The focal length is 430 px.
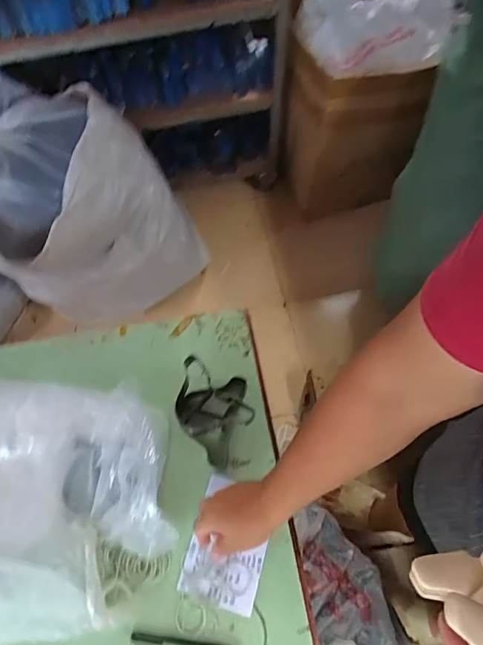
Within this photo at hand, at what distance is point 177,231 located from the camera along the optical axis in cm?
153.8

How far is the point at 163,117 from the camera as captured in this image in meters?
1.37

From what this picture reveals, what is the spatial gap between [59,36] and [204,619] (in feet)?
4.05

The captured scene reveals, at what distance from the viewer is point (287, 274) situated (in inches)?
72.84

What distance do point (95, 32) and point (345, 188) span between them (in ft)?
3.47

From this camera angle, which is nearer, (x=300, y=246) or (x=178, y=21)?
(x=178, y=21)

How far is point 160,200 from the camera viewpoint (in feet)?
4.67

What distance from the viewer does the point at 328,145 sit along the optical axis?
4.772 ft

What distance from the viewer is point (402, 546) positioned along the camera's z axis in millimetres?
1151

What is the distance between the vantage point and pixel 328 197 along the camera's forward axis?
180.0 centimetres

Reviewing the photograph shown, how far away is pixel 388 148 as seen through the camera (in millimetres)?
1517

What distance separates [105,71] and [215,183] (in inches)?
24.57

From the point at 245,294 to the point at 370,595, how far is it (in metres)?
1.33

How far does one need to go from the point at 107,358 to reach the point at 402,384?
0.52 meters

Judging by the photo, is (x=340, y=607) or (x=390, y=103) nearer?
(x=340, y=607)

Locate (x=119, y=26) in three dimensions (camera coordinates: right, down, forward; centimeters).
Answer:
(-28.3, -68.3, 100.9)

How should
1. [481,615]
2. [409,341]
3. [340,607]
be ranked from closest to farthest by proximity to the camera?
[481,615] < [409,341] < [340,607]

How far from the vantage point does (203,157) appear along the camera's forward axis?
166.6cm

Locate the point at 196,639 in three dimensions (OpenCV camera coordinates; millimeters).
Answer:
(-58, 406, 549)

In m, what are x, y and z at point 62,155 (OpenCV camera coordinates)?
(-0.470, -0.437, 1.131)

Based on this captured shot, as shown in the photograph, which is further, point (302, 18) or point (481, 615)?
point (302, 18)

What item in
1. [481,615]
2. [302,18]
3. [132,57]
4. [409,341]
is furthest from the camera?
[132,57]

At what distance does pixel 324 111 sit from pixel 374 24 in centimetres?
25.9
